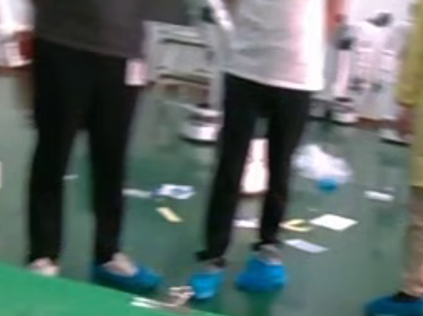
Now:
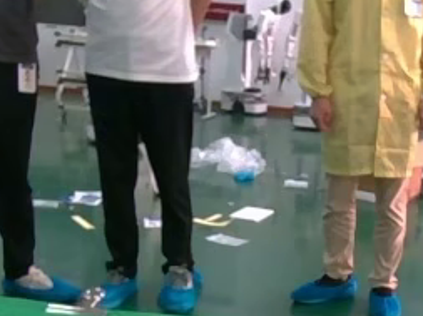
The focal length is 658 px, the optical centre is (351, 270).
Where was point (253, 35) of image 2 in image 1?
[348, 46]
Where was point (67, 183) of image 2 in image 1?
[157, 175]
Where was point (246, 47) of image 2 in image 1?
[340, 57]
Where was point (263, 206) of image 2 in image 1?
[344, 215]
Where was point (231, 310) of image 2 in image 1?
[303, 315]
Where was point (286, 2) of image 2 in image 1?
[387, 16]
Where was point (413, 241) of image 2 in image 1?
out of view
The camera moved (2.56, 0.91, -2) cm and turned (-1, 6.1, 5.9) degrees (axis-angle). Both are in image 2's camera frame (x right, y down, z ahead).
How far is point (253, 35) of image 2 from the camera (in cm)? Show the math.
In image 1: (348, 46)
Lens distortion: small
Corrected for the turn = (348, 46) rotated by (1, -6.1, -5.9) degrees = (254, 36)
Shift in x = 254 - 253 = 1 px, too small to triangulate
Depth by eye ≈ 628.6 cm
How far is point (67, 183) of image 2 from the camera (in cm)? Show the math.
In image 1: (157, 175)
Lens distortion: small
Corrected for the turn = (157, 175) rotated by (1, -6.1, -5.9) degrees = (68, 184)
Shift in x = 68 - 67 = 1 px, too small to triangulate
Depth by eye ≈ 409.3 cm
